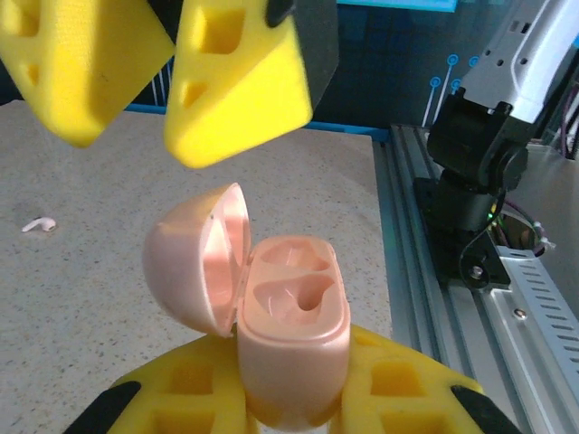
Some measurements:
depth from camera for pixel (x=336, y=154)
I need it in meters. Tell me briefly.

The range from the camera to pixel (x=336, y=154) is 0.566 meters.

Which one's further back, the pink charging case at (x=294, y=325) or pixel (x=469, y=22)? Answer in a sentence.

Between pixel (x=469, y=22) and the pink charging case at (x=294, y=325), the one that lies farther from the camera is pixel (x=469, y=22).

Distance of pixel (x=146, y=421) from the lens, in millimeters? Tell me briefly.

Pixel (x=146, y=421) sits 53 millimeters from the camera.

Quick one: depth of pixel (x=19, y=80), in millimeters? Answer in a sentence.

From where the picture was taken, pixel (x=19, y=80) is about 88 millimeters away.

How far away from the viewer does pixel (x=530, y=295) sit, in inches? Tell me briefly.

From the lens, pixel (x=530, y=295) is about 13.3 inches away.

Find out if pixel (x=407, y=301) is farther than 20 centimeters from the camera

yes

